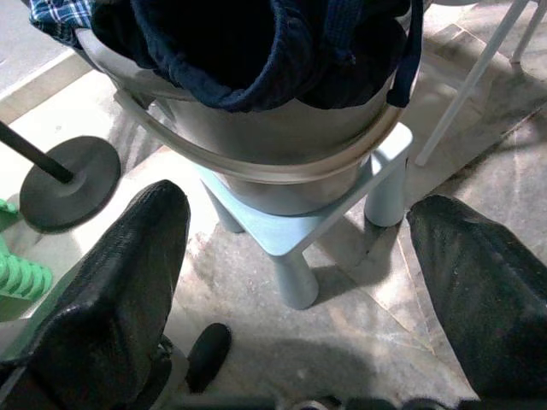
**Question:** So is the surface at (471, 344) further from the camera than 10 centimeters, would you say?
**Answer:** no

